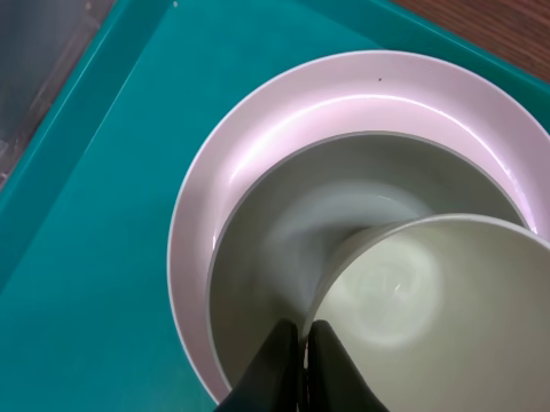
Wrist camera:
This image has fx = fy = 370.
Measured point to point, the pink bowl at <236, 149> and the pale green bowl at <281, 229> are 4cm apart.
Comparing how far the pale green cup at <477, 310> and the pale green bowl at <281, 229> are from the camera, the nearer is the pale green cup.
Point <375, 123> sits 18cm from the camera.
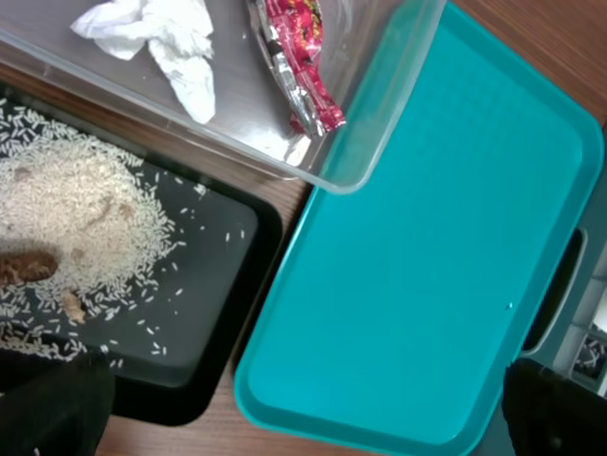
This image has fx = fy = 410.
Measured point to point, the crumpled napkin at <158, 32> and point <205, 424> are 31cm apart.
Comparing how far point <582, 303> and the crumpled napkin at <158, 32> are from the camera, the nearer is the crumpled napkin at <158, 32>.
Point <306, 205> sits 34cm from the camera.
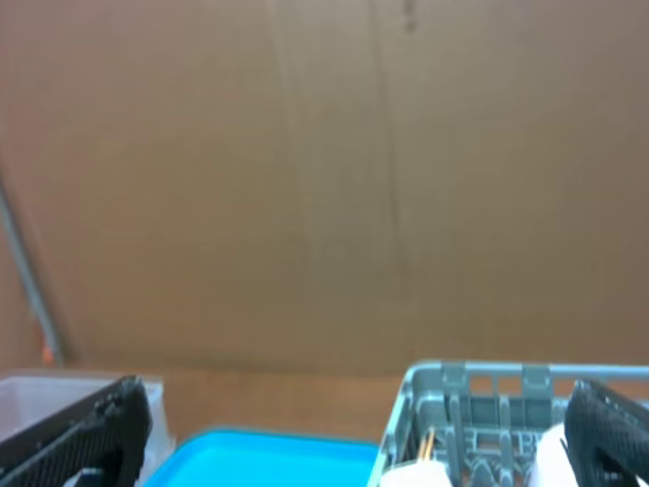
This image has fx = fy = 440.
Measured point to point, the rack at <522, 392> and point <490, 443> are 7cm apart.
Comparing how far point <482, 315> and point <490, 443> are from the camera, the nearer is point <490, 443>.
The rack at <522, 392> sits 50cm from the camera.
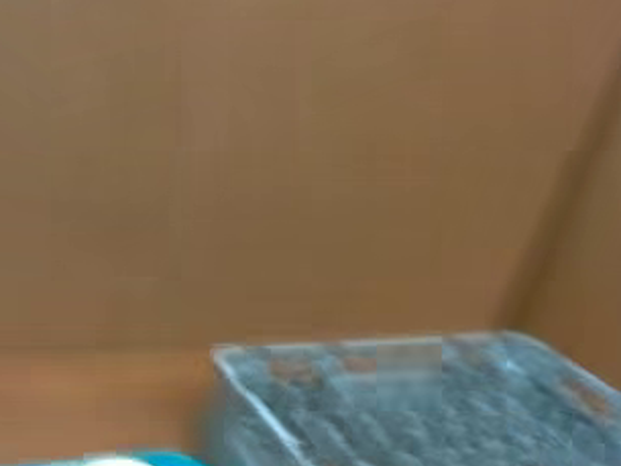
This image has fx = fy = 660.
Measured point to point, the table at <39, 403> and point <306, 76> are 44cm apart.
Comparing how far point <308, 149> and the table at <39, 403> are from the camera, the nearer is the table at <39, 403>.
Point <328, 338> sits 94cm from the camera.
